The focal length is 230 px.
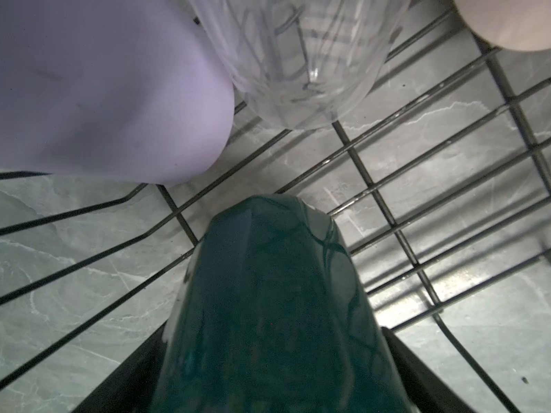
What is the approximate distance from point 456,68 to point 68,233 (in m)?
0.295

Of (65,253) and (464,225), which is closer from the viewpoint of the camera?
(464,225)

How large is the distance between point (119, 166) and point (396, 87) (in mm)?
153

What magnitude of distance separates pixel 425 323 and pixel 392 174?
0.328ft

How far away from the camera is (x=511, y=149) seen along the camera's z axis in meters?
0.137

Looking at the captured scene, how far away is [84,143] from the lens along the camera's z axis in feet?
0.220

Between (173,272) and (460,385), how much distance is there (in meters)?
0.222

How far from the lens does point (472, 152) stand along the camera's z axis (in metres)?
0.140

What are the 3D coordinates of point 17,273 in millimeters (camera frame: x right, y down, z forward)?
(-222, 54, 198)

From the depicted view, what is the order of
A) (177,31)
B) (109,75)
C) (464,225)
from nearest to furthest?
1. (109,75)
2. (177,31)
3. (464,225)

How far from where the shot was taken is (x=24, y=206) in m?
0.189

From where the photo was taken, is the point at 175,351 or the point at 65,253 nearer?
the point at 175,351

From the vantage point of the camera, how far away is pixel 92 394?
0.206ft

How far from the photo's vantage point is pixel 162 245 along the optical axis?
17.7cm

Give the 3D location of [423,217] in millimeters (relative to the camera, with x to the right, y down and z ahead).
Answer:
(96, 7, 149)

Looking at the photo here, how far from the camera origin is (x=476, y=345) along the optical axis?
0.510 feet

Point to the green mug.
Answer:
(270,268)

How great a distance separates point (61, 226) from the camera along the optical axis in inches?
7.35
